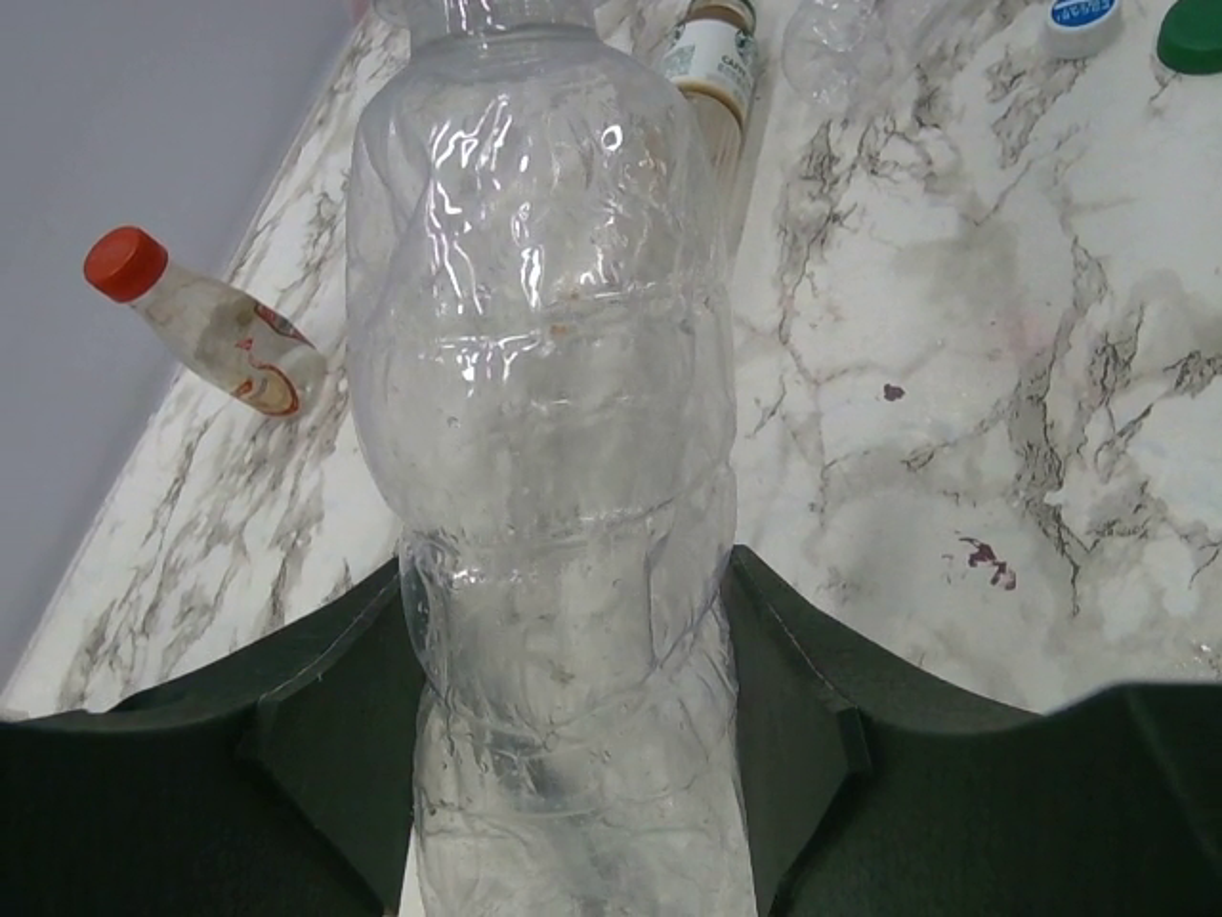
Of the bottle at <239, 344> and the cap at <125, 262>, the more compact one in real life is the cap.
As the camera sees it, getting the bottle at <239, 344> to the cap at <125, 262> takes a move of 2.3 cm to the left, 3.2 cm up and 7.6 cm back.
